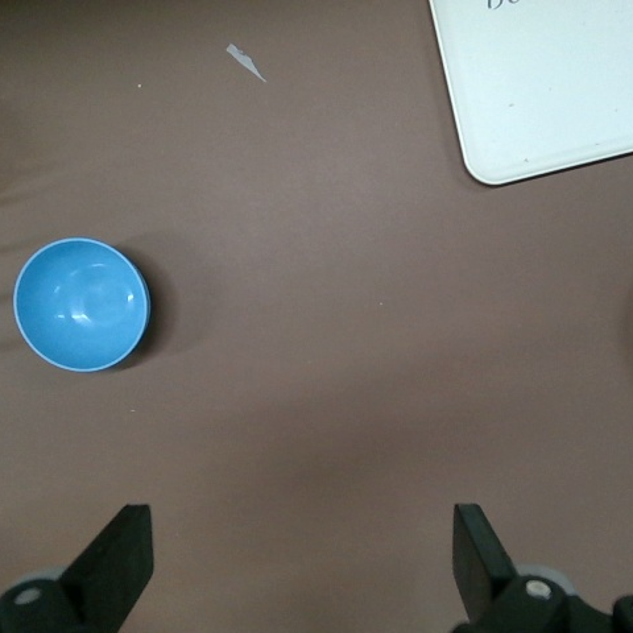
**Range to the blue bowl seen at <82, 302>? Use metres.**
0.550 metres

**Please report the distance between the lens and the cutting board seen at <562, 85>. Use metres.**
0.537 metres

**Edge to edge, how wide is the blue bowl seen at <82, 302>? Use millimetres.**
133 millimetres

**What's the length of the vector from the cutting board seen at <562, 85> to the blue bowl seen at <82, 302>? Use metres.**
0.563 metres

